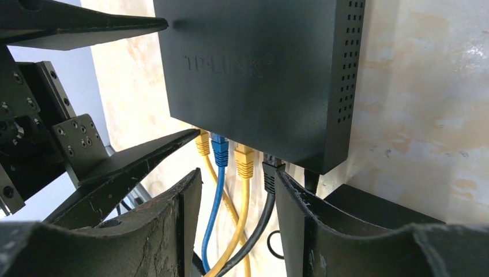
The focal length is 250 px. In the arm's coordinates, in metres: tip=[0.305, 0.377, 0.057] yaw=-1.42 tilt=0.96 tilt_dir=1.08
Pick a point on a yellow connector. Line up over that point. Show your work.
Yellow connector: pixel (243, 152)
Going straight down, the gripper lands at: (264, 164)
Offset right in the image: about -0.021 m
Offset up in the image: about 0.000 m
Image right, in the arm's axes = (cos(yaw), sin(yaw)) = (cos(-1.42), sin(-1.42)) = (0.150, -0.989)
Image up, in the arm's axes = (-sin(yaw), cos(yaw)) = (0.989, 0.150)
Move = offset right * image right + offset up * image up = -0.021 * (0.150, -0.989) + 0.000 * (0.989, 0.150) = (-0.003, 0.021) m
Goal = tip + move = (0.305, 0.377) + (-0.003, 0.021) = (0.302, 0.398) m
Length of the move = sqrt((-0.003)^2 + 0.021^2) = 0.021 m
Already lined up (within 0.02 m)? 0.021 >= 0.02, so no
